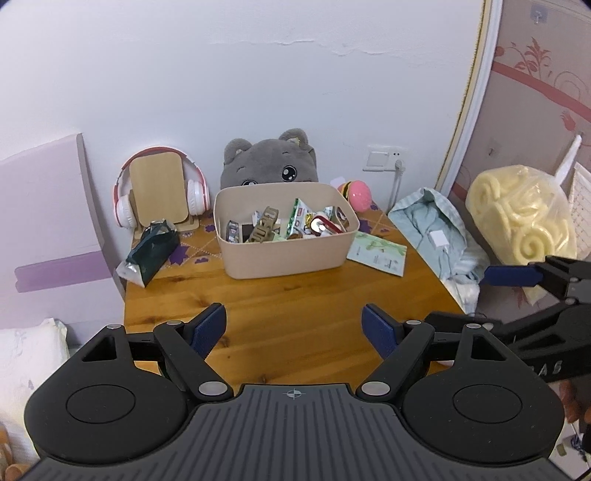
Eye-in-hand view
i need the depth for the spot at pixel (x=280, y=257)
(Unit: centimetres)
53.6 centimetres.
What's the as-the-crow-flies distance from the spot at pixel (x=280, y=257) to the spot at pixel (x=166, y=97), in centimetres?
43.4 centimetres.
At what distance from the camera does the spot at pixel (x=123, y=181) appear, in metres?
0.564 metres.
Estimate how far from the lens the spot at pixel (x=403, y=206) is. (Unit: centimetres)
86.7 centimetres.
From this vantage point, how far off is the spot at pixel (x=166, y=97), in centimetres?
49.9 centimetres.
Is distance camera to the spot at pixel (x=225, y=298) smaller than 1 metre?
Yes.
